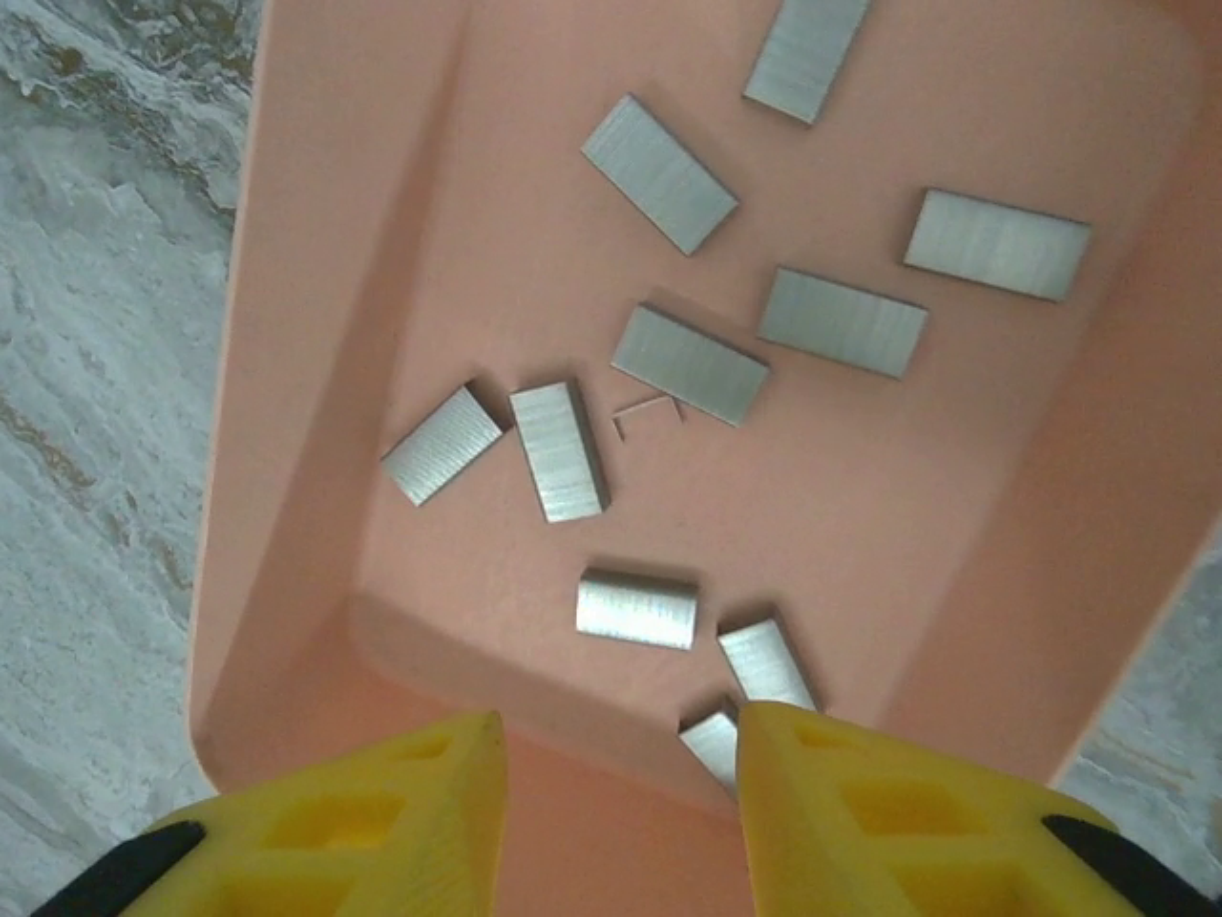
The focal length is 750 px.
Give me the longest visible dimension of the lone strip. Measure in millimetres. approx. 24 mm
Is it the salmon tray or the lone strip that's farther from the camera? the lone strip
Before I do anything, I need to know how wide the lone strip is. Measure in millimetres. approx. 13 mm
What's the distance between the salmon tray located at (289,383) and the lone strip located at (640,608) in millimetres? approx. 77 mm
